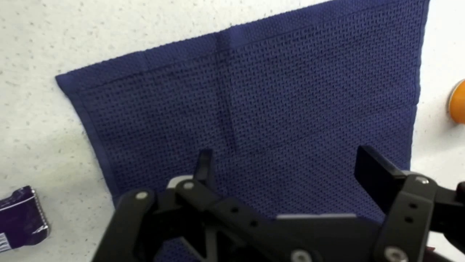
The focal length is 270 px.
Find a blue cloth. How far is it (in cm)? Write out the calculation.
Position in the image: (284, 89)
Edges: (69, 98), (415, 110)
Size in pixels = sqrt((415 - 69)^2 + (110 - 98)^2) = 346 px
True size: about 34.8 cm
Depth = focal length * true size / size in pixels = 270 * 34.8 / 346 = 27.2 cm
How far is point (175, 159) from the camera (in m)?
0.240
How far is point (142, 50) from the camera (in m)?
0.208
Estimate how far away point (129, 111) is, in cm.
21.9
